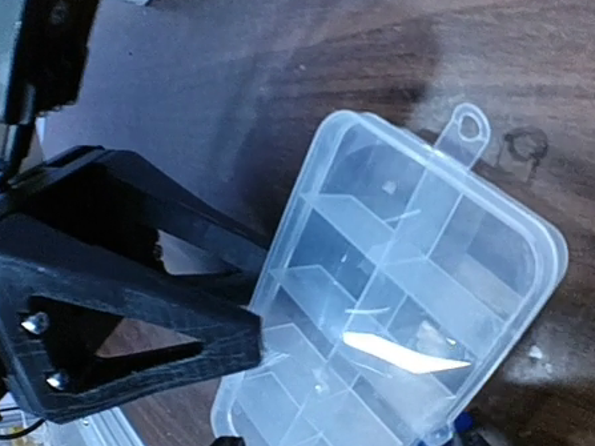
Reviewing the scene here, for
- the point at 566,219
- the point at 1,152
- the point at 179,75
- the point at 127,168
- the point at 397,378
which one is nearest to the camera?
the point at 566,219

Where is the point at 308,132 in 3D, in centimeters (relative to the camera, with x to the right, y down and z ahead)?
(0.3, -2.9, 14.4)

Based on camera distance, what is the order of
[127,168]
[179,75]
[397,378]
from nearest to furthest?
1. [397,378]
2. [127,168]
3. [179,75]

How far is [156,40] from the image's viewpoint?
24.1 centimetres

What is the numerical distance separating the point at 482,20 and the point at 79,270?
11.7 centimetres

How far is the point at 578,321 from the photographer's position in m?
0.08

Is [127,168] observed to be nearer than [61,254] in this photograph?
No

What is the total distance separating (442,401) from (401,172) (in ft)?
0.18

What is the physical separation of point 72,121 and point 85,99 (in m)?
0.05

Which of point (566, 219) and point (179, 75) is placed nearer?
point (566, 219)

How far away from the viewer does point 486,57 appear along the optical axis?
0.10 metres

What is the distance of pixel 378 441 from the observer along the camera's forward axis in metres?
0.10

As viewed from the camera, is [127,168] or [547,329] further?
[127,168]

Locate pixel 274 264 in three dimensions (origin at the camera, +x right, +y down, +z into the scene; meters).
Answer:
(-0.006, 0.012, 0.128)

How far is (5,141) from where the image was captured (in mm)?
125

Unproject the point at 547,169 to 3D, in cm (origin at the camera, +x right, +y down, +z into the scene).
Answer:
(5.4, -1.1, 8.6)

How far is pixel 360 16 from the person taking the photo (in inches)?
4.95

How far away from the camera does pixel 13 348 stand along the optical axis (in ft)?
0.36

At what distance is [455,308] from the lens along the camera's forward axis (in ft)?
0.32

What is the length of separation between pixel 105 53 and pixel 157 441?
0.939 feet

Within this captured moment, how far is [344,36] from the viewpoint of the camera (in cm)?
13.1

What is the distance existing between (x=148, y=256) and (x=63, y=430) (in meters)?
0.56
